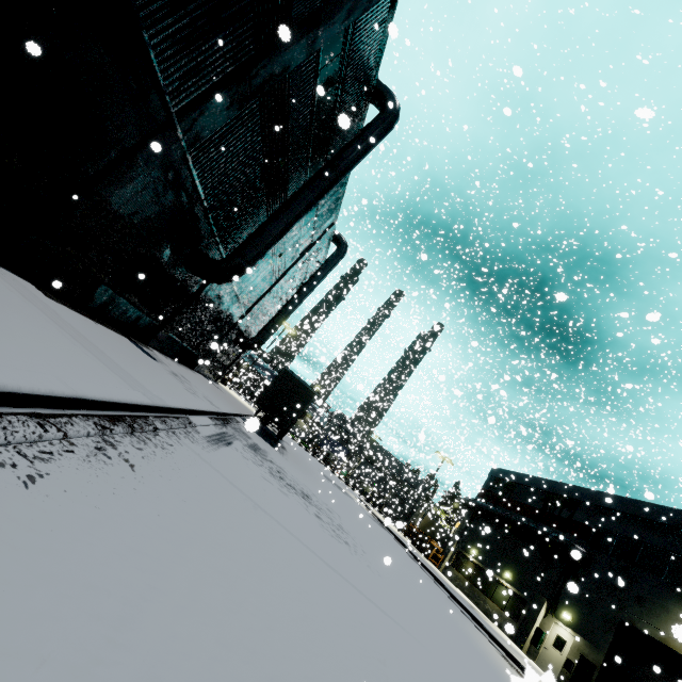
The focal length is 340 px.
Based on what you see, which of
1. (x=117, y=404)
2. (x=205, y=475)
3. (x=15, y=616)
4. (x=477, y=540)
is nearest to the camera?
(x=15, y=616)

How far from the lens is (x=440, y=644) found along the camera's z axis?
7.76 metres

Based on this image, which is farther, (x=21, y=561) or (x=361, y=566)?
(x=361, y=566)

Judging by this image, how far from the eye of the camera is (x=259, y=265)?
19781mm

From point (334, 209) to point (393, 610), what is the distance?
896 inches

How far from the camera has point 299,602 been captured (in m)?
4.20

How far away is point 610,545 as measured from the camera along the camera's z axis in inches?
803

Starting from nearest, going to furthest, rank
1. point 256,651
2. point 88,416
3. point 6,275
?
point 256,651 < point 88,416 < point 6,275

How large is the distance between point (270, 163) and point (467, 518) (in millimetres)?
33834

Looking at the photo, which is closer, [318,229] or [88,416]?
[88,416]

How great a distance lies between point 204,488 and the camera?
17.1 ft

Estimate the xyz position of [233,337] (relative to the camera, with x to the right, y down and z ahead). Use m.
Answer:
(-8.04, -0.28, 25.61)

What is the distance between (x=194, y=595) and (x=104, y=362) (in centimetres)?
504

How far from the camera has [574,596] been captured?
19906 millimetres

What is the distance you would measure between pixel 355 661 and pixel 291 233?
64.6 feet

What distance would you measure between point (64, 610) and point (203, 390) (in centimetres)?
1431

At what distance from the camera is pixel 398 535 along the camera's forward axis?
30.3 meters

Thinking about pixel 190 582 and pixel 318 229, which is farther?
pixel 318 229

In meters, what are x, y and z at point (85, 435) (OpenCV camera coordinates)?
(-2.87, 1.06, 3.83)

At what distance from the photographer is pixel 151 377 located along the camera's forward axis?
8609mm

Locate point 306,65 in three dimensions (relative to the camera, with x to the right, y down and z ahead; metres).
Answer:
(-1.11, -8.85, 10.96)

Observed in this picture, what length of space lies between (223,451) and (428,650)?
19.8 feet

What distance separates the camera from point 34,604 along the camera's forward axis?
181 centimetres
